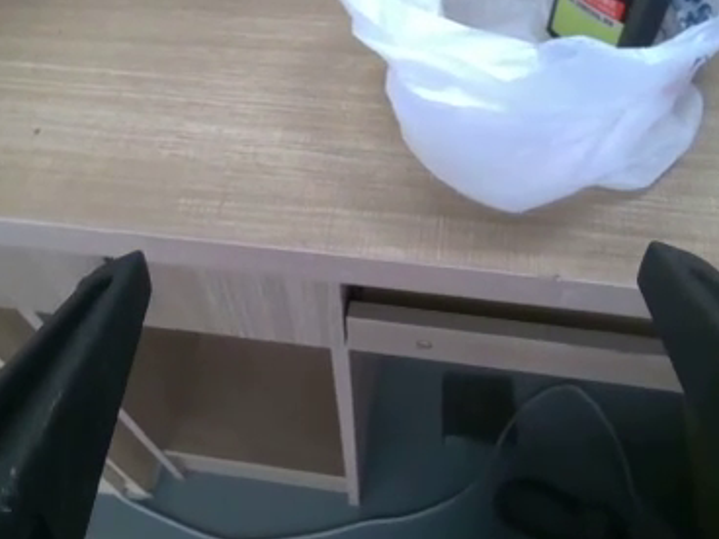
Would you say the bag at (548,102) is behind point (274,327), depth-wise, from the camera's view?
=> No.
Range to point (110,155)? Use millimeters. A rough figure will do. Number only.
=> 354
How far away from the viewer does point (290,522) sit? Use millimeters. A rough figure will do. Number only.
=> 851
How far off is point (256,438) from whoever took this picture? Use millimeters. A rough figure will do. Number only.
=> 813
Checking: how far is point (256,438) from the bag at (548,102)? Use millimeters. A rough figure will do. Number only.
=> 647
